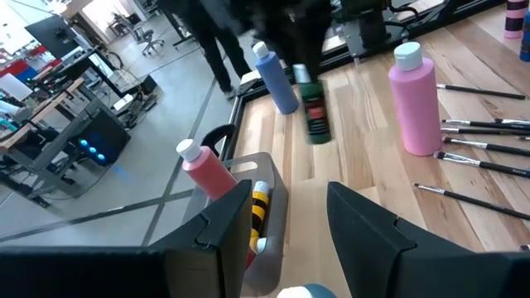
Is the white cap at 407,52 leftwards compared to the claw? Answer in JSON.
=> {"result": false}
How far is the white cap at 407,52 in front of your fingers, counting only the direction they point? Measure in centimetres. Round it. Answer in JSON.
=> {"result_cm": 22}
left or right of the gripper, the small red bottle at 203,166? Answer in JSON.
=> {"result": "left"}
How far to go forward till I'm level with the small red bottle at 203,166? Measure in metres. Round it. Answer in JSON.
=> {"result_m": 0.26}
